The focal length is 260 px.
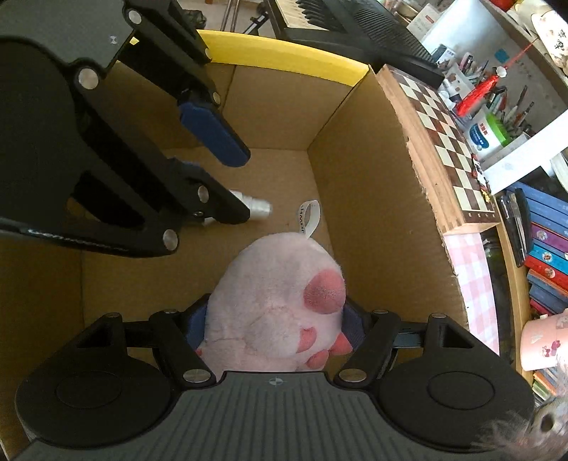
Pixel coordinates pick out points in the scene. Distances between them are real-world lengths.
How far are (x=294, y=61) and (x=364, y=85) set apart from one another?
5.6 cm

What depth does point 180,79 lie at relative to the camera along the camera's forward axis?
0.322 ft

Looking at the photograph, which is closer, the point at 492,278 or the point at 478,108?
the point at 492,278

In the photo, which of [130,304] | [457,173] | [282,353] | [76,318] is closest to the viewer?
[282,353]

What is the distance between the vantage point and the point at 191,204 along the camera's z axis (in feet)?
0.300

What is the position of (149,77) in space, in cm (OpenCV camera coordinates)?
(-5.6, -7.1, 9.4)

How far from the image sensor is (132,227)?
0.069 meters

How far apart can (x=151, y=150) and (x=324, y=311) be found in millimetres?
85

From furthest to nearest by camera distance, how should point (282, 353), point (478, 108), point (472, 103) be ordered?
point (478, 108)
point (472, 103)
point (282, 353)

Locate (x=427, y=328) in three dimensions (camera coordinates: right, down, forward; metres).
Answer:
(0.050, 0.030, 0.073)

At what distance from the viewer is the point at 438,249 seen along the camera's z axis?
123 millimetres

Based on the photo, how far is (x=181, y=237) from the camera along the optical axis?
192 mm

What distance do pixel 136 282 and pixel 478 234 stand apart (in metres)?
0.460

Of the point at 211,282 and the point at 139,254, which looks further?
the point at 211,282

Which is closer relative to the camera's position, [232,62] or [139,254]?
[139,254]

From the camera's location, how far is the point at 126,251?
2.55 inches

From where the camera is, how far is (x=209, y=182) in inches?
4.08

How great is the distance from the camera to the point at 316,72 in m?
0.158

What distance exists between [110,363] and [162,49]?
10.9 cm

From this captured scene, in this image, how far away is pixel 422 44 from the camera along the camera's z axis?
1.504 ft

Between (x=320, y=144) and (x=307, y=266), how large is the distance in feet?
0.523

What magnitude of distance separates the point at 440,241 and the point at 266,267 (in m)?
0.093

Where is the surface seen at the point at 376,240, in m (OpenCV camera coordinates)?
(0.067, 0.003, 0.167)
